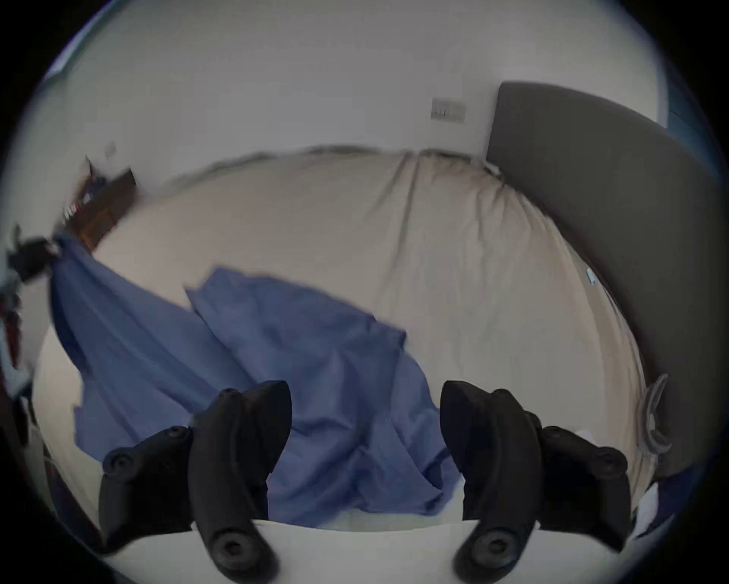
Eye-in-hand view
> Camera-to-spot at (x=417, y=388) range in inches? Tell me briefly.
Its depth is about 8.8 inches.
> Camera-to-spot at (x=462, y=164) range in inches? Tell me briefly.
The depth is 33.6 inches.
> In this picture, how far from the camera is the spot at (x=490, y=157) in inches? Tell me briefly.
Depth: 32.8 inches.
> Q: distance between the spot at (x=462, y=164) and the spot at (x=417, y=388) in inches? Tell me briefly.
Straight line: 41.1 inches.
